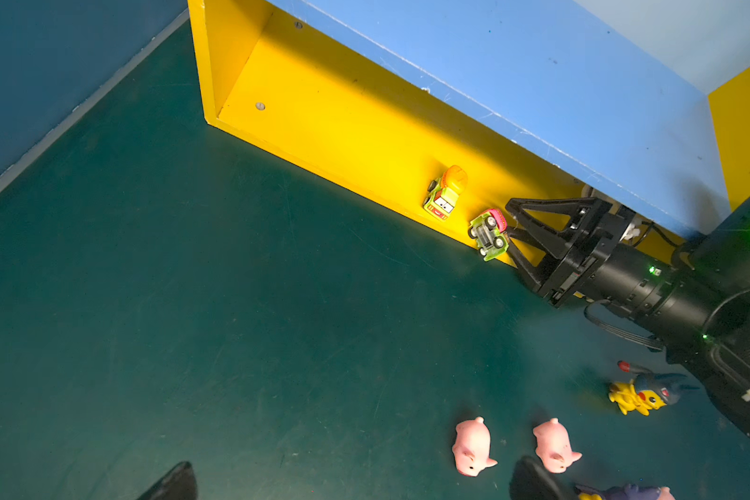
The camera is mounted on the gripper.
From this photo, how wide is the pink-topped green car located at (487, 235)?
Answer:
Something like 3.5 cm.
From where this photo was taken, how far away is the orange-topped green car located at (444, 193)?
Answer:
Somewhere near 32.9 cm.
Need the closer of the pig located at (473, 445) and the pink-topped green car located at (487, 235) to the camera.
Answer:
Going with the pig.
